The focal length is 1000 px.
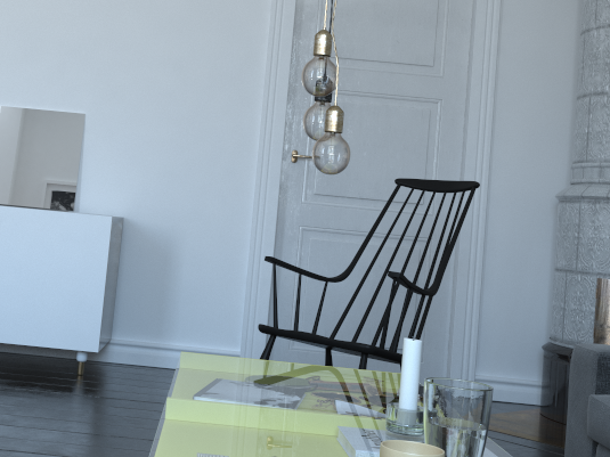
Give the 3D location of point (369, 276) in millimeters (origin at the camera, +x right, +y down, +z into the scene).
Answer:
(325, 238, 5226)

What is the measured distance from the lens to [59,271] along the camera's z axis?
4.49m

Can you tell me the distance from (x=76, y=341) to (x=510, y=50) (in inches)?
103

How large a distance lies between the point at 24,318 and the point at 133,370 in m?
0.65

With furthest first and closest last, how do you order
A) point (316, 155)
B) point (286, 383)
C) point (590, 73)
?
point (286, 383), point (590, 73), point (316, 155)

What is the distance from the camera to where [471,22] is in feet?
17.3

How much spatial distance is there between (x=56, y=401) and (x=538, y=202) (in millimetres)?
2653

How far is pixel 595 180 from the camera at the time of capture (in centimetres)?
474

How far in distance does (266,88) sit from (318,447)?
3.45 m

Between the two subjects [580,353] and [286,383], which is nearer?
[580,353]

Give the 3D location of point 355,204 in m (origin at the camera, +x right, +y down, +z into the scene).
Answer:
(0.25, -0.13, 5.23)

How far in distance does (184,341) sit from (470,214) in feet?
5.17

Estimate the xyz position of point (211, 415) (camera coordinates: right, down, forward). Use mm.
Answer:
(-640, 1259, 6923)

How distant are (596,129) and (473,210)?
75cm

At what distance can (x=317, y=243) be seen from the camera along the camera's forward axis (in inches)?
205

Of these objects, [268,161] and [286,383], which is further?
[286,383]

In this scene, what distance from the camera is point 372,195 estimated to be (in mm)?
5224

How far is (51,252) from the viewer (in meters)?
4.48

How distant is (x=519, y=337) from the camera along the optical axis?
523cm

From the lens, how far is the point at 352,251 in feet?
17.1

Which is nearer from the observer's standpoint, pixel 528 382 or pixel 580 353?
pixel 580 353

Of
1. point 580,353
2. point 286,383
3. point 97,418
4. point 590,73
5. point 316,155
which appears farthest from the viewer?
point 286,383

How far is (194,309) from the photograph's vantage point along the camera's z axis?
5.10 m
